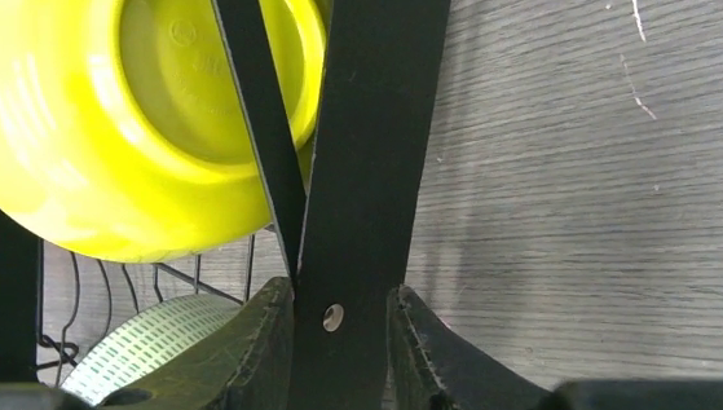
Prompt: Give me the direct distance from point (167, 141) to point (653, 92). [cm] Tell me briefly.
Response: Around 12.8 cm, point to point.

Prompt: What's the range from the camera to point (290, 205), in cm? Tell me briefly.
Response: The depth is 13.4 cm.

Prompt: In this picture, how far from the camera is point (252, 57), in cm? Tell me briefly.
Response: Maybe 12.3 cm.

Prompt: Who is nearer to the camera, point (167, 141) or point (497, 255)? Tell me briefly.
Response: Looks like point (167, 141).

